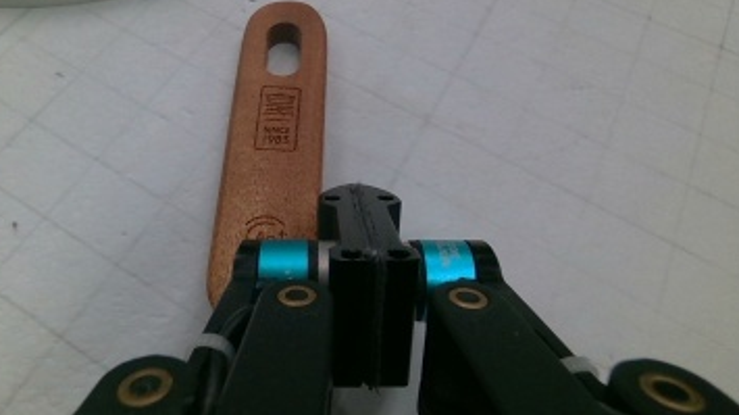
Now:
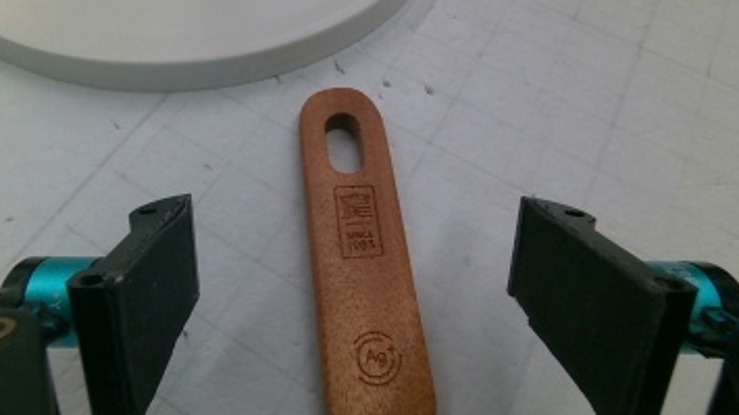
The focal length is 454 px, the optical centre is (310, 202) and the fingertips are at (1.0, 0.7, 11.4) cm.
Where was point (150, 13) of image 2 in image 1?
out of view
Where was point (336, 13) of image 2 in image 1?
out of view
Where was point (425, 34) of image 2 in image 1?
out of view
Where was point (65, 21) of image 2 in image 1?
out of view
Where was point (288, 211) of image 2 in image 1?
[134, 114]
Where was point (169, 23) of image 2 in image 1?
out of view
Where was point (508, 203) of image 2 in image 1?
[358, 106]
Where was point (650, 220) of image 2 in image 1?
[500, 120]
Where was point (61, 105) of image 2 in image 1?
out of view
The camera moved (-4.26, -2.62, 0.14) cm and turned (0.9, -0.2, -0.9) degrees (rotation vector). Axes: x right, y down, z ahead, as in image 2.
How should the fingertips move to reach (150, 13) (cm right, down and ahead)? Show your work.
Match in image 1: out of view, so can't triangulate
Estimated depth: about 14.0 cm
Right of the camera = (x - centre x) * depth / focal length = (150 - 310) * 14.0 / 454 = -4.9 cm
Down from the camera = (y - centre y) * depth / focal length = (13 - 202) * 14.0 / 454 = -5.8 cm
From the fingertips = (right, down, depth) - fingertips = (-4.9, -5.8, 14.0) - (1.0, 0.7, 11.4) = (-5.9, -6.5, 2.6) cm
Would the fingertips close on that exact spot? no
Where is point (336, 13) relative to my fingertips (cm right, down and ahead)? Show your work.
Match in image 1: out of view, so can't triangulate
Estimated depth: about 14.5 cm
Right of the camera = (x - centre x) * depth / focal length = (336 - 310) * 14.5 / 454 = 0.8 cm
Down from the camera = (y - centre y) * depth / focal length = (13 - 202) * 14.5 / 454 = -6.0 cm
From the fingertips = (right, down, depth) - fingertips = (0.8, -6.0, 14.5) - (1.0, 0.7, 11.4) = (-0.2, -6.7, 3.1) cm
Would the fingertips close on that exact spot? no
